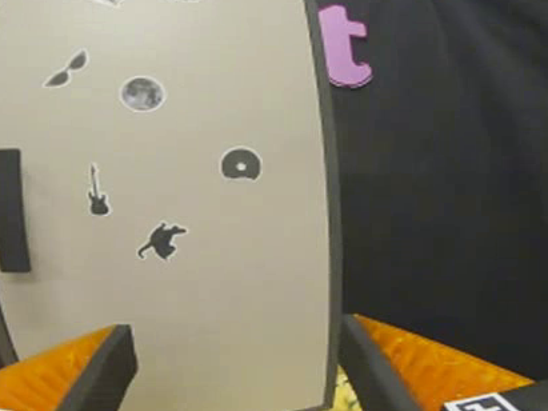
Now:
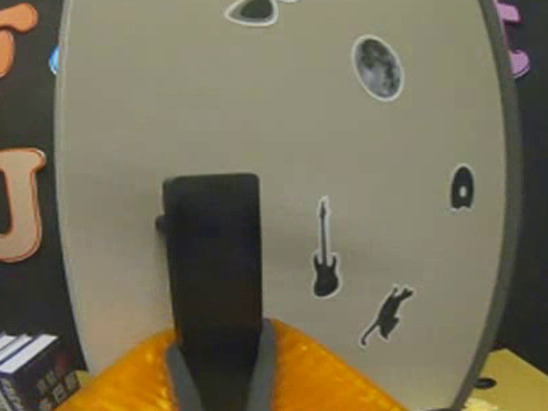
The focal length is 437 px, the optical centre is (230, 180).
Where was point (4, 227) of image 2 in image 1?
out of view
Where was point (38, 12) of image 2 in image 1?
out of view
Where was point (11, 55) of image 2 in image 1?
out of view
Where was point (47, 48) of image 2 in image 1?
out of view
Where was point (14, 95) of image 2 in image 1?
out of view
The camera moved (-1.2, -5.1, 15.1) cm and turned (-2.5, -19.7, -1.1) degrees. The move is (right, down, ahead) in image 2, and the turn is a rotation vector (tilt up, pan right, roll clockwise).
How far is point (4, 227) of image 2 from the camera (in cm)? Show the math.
In image 1: out of view, so can't triangulate
Depth by eye ≈ 76.7 cm
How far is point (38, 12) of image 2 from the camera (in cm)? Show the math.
In image 1: out of view, so can't triangulate
Depth by eye ≈ 77.5 cm
